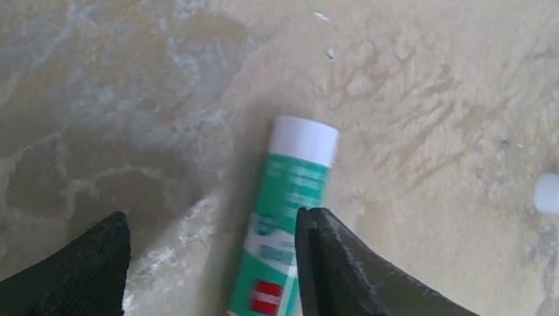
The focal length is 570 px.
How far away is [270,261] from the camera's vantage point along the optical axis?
17.1cm

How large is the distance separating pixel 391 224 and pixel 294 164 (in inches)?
2.61

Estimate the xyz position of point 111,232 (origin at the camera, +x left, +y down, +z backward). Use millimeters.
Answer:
(36, 16, -122)

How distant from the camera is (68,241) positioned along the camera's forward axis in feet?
0.469

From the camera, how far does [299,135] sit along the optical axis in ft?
0.564

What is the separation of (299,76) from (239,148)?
3.2cm

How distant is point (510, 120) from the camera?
0.266 metres

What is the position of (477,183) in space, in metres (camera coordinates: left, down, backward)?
(-0.086, 0.011, -0.253)

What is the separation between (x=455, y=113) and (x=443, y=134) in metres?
0.012

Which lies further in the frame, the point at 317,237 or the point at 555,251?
the point at 555,251

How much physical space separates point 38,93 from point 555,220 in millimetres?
263

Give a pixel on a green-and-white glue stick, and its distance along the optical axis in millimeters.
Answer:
(279, 246), 171 millimeters

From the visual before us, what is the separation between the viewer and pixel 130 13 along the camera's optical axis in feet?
0.483

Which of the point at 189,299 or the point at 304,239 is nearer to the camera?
the point at 304,239

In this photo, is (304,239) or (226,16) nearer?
(304,239)

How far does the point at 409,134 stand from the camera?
222 millimetres

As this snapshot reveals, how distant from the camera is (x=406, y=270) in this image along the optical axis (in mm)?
228

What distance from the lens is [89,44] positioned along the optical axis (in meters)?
0.141
